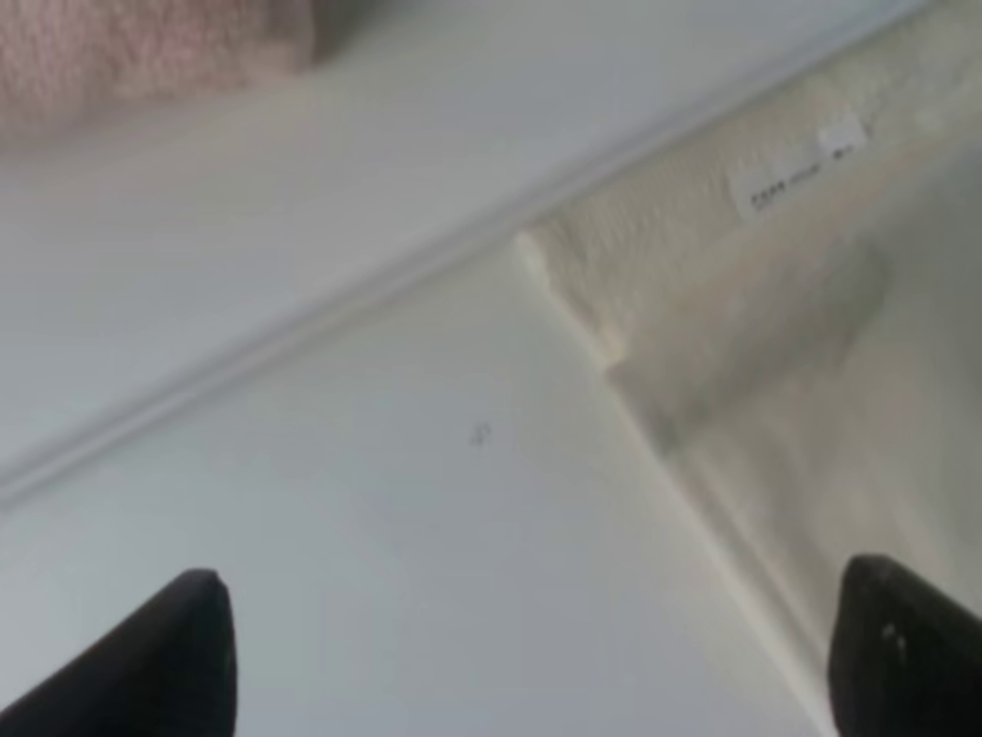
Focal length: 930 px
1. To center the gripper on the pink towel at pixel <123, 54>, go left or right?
left
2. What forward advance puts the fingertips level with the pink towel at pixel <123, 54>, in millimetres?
~56 mm
